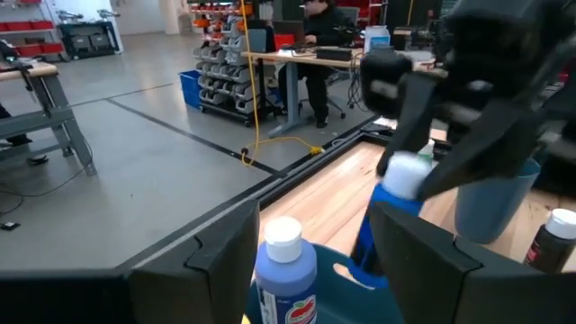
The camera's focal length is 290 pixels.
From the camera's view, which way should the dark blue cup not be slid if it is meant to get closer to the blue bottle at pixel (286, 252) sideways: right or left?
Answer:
right
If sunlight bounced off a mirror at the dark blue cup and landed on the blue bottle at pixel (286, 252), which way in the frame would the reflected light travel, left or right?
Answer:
left
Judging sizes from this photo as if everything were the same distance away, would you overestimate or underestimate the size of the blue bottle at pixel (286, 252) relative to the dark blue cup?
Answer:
overestimate
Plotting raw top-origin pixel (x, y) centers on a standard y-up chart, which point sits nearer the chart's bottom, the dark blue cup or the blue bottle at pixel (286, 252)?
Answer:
the dark blue cup
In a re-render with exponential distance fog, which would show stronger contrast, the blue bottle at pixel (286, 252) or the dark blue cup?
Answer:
the blue bottle
